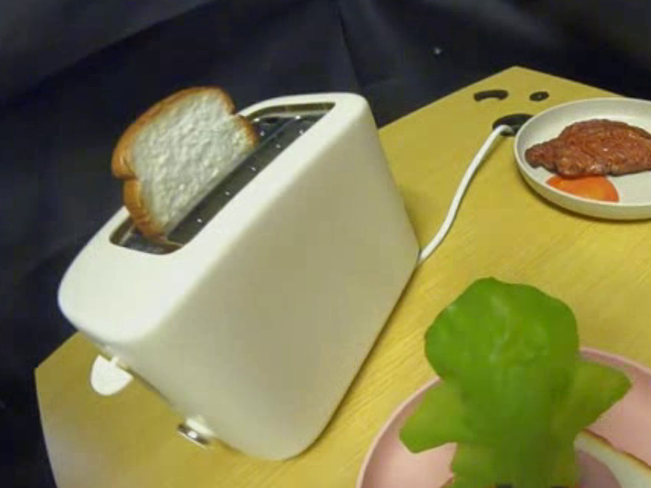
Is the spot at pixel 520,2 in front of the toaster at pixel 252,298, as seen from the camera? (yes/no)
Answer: No.
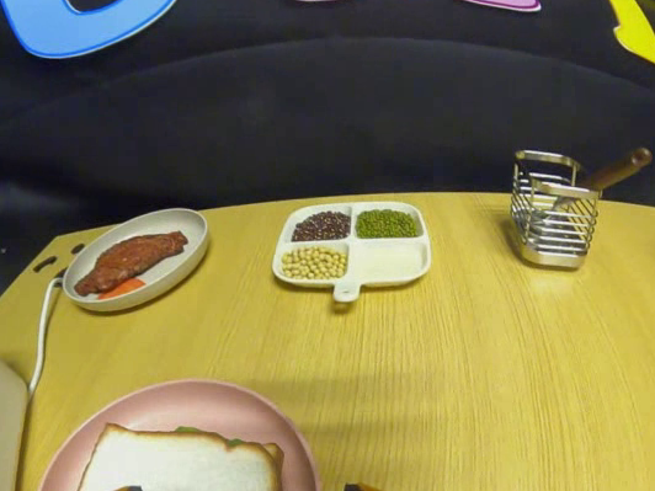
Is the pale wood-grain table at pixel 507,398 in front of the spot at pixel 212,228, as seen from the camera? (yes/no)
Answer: Yes.
